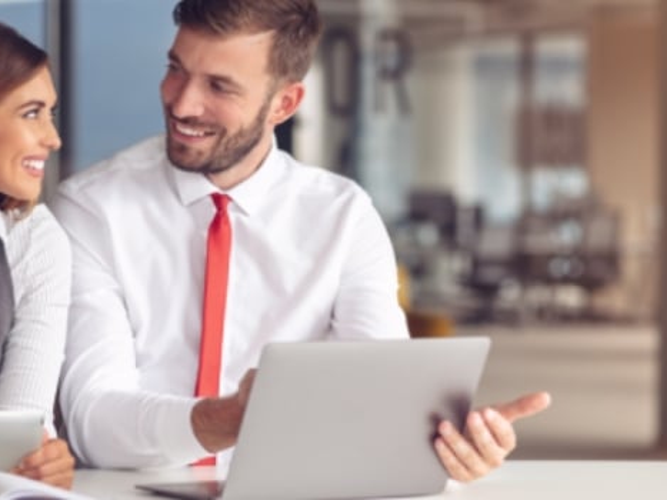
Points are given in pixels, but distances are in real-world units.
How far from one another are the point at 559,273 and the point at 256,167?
1497 centimetres

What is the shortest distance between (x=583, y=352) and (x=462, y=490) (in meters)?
12.6

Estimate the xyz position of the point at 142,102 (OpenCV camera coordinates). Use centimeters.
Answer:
(-64, -50, 647)

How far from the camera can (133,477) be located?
2371 millimetres

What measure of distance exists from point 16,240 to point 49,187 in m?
3.96

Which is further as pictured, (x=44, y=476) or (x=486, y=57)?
(x=486, y=57)

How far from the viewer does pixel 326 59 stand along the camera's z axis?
587 inches

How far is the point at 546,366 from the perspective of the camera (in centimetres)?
1326

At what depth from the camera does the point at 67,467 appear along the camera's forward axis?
220 cm

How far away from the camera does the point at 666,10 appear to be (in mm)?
8755

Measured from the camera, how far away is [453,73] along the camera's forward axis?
63.9 feet

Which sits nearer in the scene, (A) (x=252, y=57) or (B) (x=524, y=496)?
(B) (x=524, y=496)

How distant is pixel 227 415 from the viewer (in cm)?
242

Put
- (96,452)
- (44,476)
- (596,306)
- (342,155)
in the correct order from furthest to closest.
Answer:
(596,306) > (342,155) > (96,452) > (44,476)

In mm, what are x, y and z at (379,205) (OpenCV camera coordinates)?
(393, -387, 16619)

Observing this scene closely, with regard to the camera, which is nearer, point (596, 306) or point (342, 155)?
point (342, 155)

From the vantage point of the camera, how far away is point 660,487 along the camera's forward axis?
232 centimetres

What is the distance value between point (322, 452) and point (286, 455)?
52 millimetres

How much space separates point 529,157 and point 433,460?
18.7 m

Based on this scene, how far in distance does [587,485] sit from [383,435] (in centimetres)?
31

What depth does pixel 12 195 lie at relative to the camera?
260 cm

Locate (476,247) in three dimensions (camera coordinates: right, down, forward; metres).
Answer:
(1.27, -0.02, 17.21)

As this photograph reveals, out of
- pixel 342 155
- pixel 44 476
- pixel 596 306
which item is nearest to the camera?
pixel 44 476
